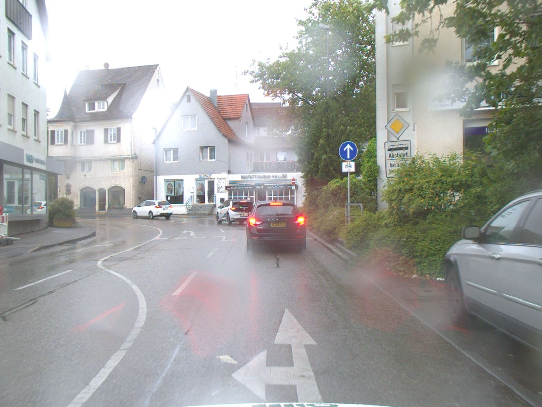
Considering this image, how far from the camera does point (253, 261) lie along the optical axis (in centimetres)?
1376

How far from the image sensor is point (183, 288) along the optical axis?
9.77 metres

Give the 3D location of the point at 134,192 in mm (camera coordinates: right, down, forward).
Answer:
(-13598, -1015, 54452)

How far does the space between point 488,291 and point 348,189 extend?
53.3 feet

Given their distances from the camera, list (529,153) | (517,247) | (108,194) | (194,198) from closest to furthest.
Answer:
(517,247) → (529,153) → (194,198) → (108,194)

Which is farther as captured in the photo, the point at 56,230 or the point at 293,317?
the point at 56,230

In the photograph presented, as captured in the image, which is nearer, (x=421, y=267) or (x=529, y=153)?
(x=529, y=153)

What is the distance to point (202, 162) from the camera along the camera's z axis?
51.9 meters

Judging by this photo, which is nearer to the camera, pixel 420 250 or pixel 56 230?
pixel 420 250

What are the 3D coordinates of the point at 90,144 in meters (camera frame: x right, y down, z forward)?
(-18.56, -5.73, 56.08)

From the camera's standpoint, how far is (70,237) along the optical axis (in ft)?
82.2

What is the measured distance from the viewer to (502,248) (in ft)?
18.0

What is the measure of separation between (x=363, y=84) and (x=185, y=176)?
23.8 meters

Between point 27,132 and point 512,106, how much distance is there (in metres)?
23.3

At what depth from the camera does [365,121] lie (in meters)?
32.2

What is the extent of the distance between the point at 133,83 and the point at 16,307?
53.8 m

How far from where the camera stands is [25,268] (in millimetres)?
13706

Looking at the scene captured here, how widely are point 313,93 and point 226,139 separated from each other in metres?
15.7

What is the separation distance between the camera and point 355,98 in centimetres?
3535

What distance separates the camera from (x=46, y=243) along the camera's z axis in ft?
70.4

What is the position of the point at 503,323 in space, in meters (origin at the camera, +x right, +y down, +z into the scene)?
(2.30, 1.13, 5.43)

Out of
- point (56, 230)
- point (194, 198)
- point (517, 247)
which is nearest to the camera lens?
point (517, 247)

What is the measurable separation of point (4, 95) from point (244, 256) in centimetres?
1479
